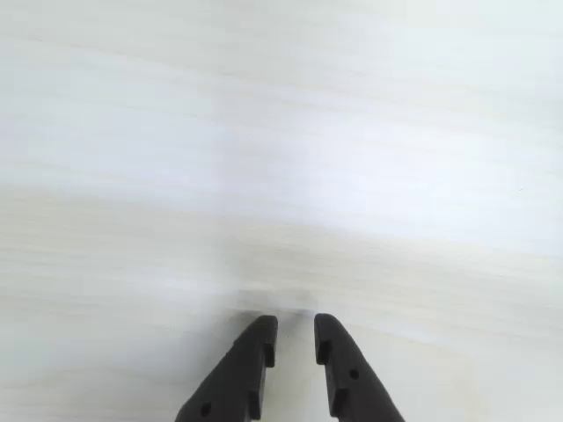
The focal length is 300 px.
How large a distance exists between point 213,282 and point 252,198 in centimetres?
4.0

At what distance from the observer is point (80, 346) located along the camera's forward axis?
0.130 m

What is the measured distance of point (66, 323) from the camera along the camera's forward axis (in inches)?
5.11

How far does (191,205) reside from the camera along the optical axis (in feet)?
0.428

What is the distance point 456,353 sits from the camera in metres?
0.135

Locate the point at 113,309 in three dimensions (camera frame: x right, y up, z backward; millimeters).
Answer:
(-61, -33, -130)

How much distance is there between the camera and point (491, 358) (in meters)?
0.136

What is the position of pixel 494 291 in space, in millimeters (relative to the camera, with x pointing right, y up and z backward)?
(105, -27, -136)

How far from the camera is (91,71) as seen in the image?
0.129m

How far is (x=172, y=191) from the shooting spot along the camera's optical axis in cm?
13.1

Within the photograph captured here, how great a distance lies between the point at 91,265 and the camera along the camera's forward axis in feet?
0.426

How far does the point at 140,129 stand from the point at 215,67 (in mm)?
42

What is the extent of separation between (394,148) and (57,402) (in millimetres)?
181

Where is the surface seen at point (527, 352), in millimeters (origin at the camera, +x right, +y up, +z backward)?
(123, -55, -136)

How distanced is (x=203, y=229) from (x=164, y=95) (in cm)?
5.9

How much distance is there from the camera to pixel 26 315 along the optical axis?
0.129 meters

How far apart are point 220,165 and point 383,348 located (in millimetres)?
107

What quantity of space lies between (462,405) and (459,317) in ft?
0.130
